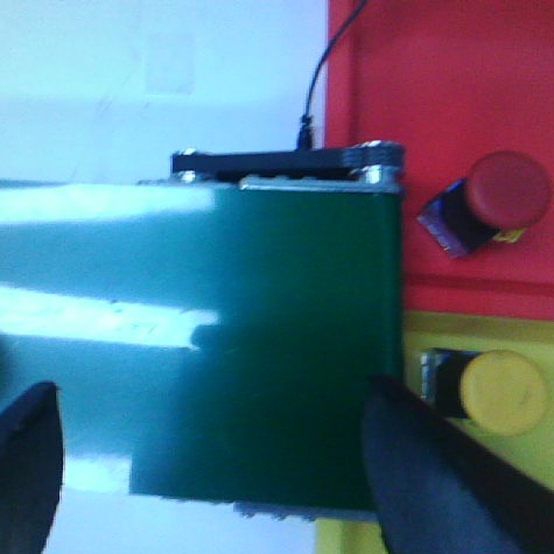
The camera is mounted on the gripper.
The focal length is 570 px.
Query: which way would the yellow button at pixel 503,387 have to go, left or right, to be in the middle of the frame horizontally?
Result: left
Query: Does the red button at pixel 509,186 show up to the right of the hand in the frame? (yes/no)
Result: Yes
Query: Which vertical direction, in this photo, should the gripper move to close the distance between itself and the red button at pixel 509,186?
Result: up
